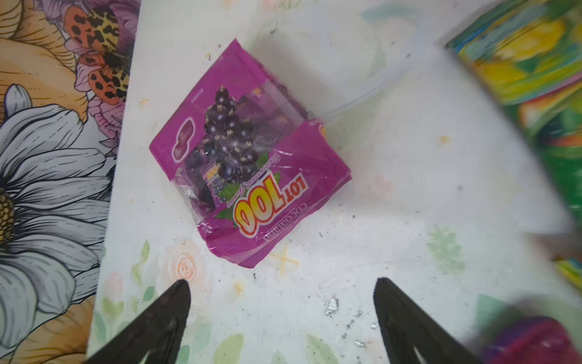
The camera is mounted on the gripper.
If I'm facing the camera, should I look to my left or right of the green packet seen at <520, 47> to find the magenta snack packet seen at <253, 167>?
Right.

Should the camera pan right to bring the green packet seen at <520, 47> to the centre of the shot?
Yes.

